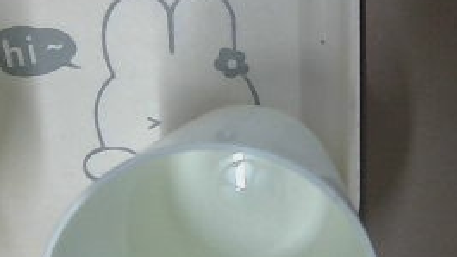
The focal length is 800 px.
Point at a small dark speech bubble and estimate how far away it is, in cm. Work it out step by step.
Pixel: (25, 50)
Endpoints: (31, 26), (31, 76)
Apparent span = 76 - 26 = 50 px
Actual span: about 1.6 cm
Depth = focal length * actual span / apparent span = 800 * 1.6 / 50 = 25.6 cm
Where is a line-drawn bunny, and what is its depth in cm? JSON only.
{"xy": [175, 59], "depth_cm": 25.3}
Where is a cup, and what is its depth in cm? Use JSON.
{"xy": [219, 254], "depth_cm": 26.6}
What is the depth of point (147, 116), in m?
0.26
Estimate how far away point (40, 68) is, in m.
0.25
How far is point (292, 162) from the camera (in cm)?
17.4
